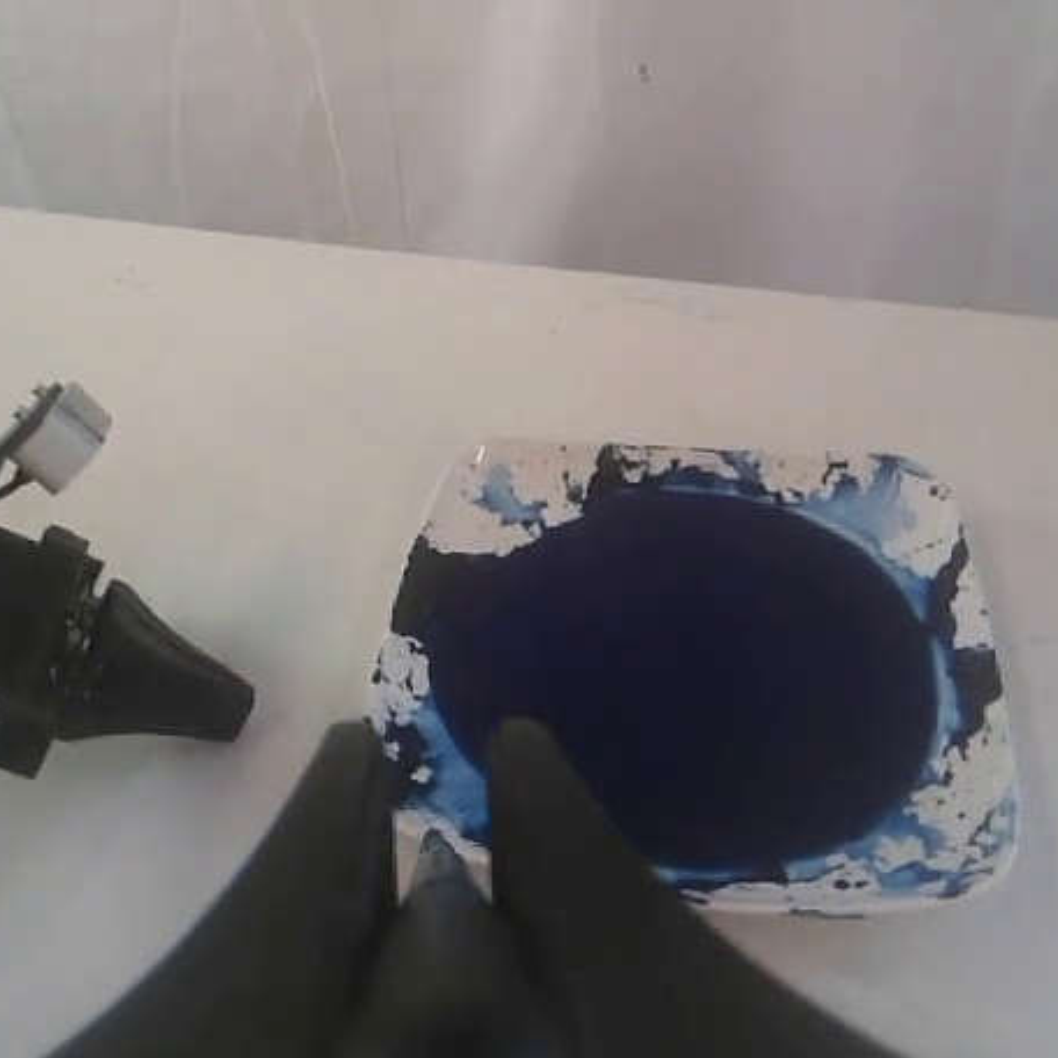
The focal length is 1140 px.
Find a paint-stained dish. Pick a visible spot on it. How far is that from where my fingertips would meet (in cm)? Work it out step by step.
Where the fingertips would meet: at (430, 828), depth ~ 12.0 cm
Paint-stained dish: at (750, 643), depth ~ 47.3 cm
Forward = object depth - fingertip depth = 47.3 - 12.0 = 35.3 cm
Right of the fingertips ~ 13.7 cm
Down from the fingertips ~ 2.3 cm
Total distance = sqrt(forward**2 + right**2 + down**2) = sqrt(35.3**2 + 13.7**2 + 2.3**2) = 37.9 cm
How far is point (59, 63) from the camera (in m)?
0.918
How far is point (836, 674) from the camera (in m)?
0.455
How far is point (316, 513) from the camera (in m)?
0.581
